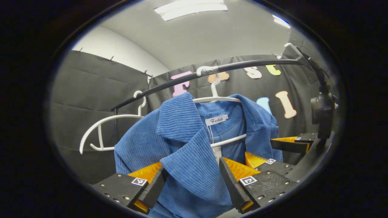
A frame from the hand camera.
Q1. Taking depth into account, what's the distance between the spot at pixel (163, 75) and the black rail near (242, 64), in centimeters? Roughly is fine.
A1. Best guess: 125cm.

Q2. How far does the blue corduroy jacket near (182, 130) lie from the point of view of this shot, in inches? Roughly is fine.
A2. The depth is 5in.

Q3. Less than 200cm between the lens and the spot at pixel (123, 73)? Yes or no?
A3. yes

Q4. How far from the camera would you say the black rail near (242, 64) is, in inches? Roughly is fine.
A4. Depth: 8in.

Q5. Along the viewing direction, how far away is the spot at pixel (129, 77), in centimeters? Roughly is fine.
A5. About 97cm from the camera.

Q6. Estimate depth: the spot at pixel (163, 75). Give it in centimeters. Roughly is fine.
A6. I'd say 124cm.

